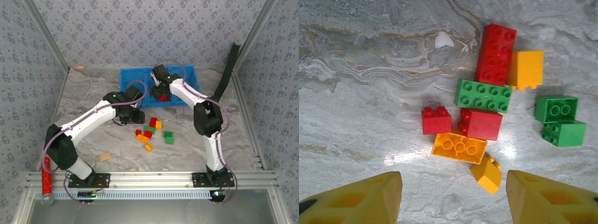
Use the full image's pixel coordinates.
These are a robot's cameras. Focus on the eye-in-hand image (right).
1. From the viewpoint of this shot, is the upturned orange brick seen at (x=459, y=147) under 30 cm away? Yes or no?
yes
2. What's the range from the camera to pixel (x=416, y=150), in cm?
23.3 cm
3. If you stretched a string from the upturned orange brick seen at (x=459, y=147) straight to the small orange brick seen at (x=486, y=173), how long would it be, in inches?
1.9 in
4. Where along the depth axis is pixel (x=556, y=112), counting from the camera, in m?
0.236 m
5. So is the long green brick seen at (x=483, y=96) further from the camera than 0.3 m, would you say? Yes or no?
no
